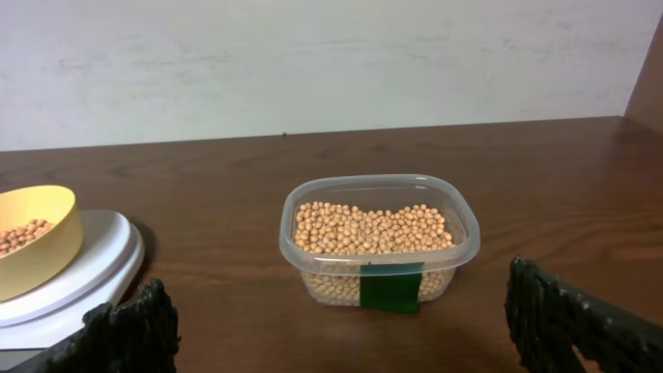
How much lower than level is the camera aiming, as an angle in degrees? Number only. 32
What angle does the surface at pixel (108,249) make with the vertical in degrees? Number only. 83
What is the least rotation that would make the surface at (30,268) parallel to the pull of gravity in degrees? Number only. 13
